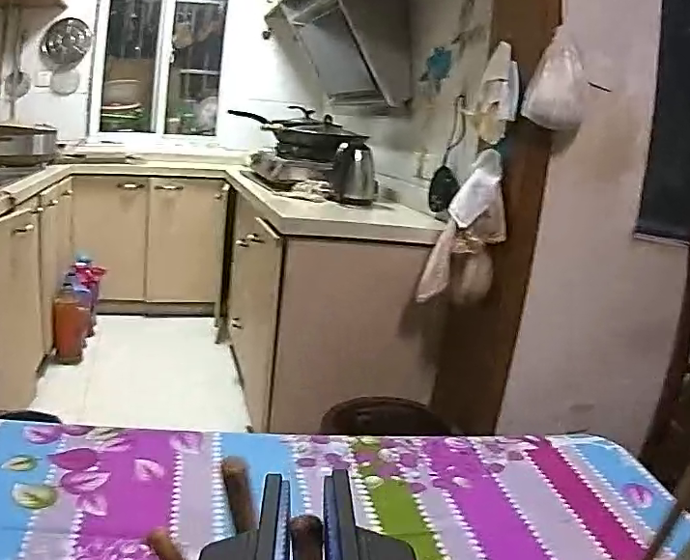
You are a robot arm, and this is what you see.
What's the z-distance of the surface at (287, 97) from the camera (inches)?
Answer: Approximately 130.0 in
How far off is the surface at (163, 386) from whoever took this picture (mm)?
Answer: Approximately 2253 mm
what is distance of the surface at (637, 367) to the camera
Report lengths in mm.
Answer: Approximately 1743 mm
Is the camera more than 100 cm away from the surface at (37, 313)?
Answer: Yes
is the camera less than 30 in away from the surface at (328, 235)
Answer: No
